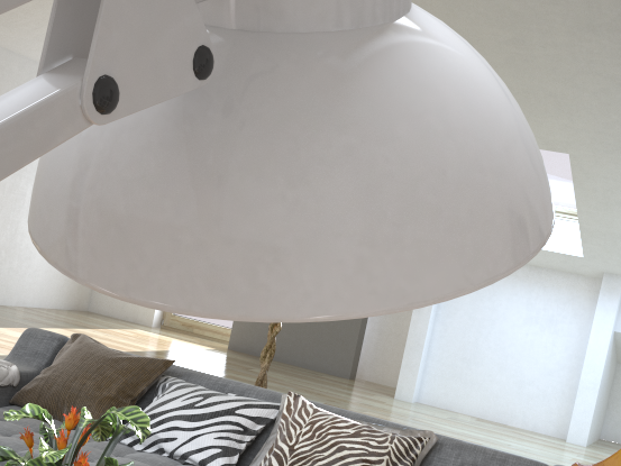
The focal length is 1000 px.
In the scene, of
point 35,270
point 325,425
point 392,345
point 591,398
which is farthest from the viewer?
point 35,270

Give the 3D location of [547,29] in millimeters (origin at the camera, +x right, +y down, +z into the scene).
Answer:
(1571, -1340, 6676)

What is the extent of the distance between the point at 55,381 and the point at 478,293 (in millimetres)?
6879

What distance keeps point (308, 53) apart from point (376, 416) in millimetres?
8653

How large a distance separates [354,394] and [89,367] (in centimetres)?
627

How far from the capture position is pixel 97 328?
37.2 ft

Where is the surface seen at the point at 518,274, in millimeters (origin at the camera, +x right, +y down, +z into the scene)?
(2127, 419, 10098)

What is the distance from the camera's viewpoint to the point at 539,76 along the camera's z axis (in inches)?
282

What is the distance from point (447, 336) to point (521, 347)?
799 millimetres

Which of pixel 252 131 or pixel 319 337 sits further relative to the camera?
pixel 319 337

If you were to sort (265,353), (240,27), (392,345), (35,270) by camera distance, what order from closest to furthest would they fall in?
1. (240,27)
2. (265,353)
3. (392,345)
4. (35,270)

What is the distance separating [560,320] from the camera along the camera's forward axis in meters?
9.86

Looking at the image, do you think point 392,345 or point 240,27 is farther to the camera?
point 392,345

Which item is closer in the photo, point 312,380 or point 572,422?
point 572,422

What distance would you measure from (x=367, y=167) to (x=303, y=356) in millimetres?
11399

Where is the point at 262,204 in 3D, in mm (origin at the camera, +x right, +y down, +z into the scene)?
(-11, -6, 243)

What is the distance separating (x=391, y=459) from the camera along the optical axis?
3255 millimetres

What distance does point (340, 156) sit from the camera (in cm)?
25

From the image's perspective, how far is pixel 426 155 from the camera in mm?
253

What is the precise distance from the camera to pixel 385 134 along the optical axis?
25cm

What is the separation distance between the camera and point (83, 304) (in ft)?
43.0

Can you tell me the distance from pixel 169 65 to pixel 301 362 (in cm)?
1143

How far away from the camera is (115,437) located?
7.41ft
